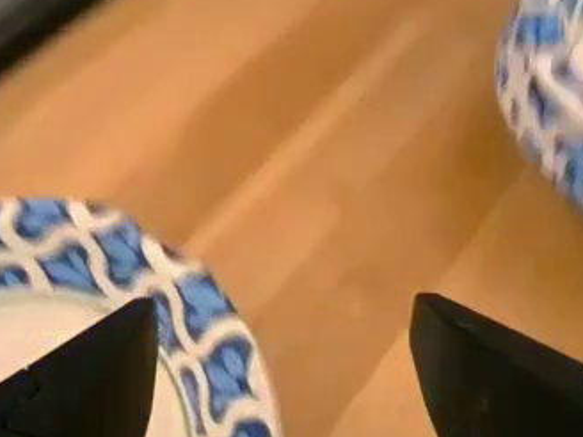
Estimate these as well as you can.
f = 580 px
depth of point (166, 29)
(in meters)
0.317
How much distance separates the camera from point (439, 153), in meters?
0.281
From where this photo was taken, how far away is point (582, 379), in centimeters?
7.7
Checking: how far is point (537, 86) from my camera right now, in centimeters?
22.3
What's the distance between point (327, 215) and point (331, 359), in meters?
0.066
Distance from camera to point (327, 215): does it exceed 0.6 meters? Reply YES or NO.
NO
